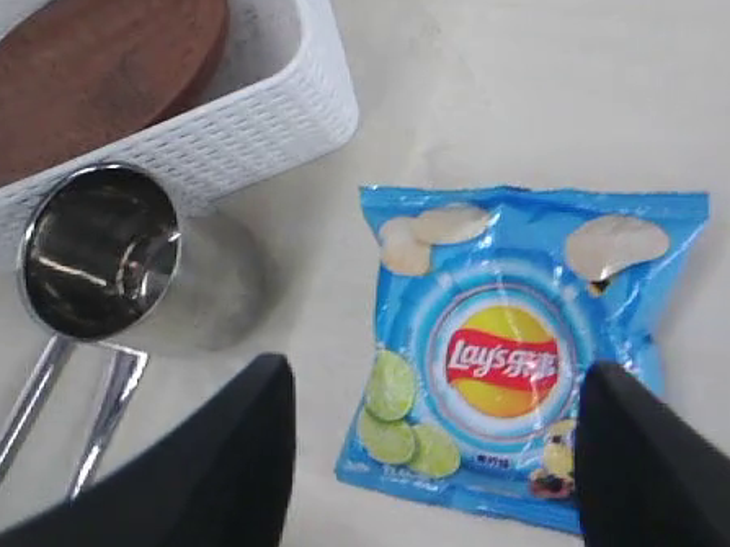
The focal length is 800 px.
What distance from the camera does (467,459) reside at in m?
0.292

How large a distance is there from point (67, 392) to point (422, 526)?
17.5cm

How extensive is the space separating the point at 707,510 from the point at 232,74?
0.352 meters

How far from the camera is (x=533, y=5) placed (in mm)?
352

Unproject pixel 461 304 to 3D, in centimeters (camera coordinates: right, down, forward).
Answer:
(3.5, 1.1, 29.5)

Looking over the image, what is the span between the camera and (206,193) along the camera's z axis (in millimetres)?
375

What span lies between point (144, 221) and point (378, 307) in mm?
112

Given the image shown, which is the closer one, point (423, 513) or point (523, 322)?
point (523, 322)

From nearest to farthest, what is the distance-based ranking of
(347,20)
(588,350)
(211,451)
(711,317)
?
(211,451) < (588,350) < (711,317) < (347,20)

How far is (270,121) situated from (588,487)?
23.4 cm

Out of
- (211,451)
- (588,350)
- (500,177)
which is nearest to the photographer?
(211,451)

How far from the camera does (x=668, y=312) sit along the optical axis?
1.026 feet

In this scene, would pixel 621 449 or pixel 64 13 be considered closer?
pixel 621 449

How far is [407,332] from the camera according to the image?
29.4 cm

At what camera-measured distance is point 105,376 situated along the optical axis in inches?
15.01

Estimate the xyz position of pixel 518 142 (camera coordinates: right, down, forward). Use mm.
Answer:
(66, -57, 342)

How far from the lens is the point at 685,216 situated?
0.273 m

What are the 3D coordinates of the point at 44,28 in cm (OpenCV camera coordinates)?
(-15.2, -11.7, 39.0)

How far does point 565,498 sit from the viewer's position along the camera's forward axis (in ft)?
0.948

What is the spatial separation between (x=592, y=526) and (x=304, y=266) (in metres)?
0.262

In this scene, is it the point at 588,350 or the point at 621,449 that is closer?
the point at 621,449

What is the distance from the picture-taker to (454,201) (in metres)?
0.307

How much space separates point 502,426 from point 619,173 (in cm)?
11.8
